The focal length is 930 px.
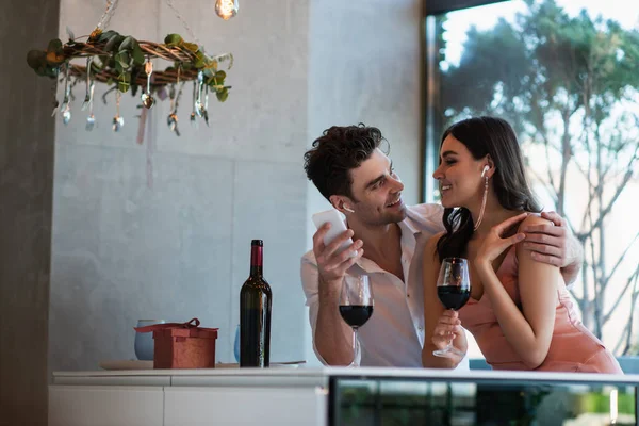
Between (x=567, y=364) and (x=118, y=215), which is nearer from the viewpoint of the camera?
(x=567, y=364)

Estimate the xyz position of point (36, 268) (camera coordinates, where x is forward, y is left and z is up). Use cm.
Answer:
(382, 117, -23)

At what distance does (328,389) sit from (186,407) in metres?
0.56

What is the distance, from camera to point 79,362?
12.4 ft

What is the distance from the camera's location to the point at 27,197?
3908 mm

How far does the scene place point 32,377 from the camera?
3803mm

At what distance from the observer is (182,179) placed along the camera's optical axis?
4074 millimetres

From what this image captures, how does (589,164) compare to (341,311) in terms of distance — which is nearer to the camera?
(341,311)

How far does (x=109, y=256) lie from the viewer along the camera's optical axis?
3.87 metres

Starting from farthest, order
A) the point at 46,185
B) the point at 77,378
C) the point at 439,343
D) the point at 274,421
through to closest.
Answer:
the point at 46,185 → the point at 77,378 → the point at 439,343 → the point at 274,421

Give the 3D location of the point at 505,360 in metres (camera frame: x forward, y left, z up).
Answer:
(2.59, -0.52, -0.41)

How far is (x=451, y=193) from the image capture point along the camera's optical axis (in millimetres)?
2807

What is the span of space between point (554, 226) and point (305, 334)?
2.02m

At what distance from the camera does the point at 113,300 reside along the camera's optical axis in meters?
3.88

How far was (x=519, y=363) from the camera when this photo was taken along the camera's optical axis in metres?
2.56

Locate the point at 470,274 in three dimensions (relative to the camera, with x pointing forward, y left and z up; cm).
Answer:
(276, -45, -18)

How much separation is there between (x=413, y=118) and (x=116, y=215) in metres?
1.99

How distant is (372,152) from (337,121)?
1.74 metres

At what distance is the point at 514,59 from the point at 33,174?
2.57 meters

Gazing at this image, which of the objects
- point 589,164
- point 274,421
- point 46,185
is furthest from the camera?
point 589,164

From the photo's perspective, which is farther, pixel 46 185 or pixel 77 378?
pixel 46 185

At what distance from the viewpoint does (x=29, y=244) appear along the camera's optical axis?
12.7ft

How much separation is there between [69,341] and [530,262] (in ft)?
6.75
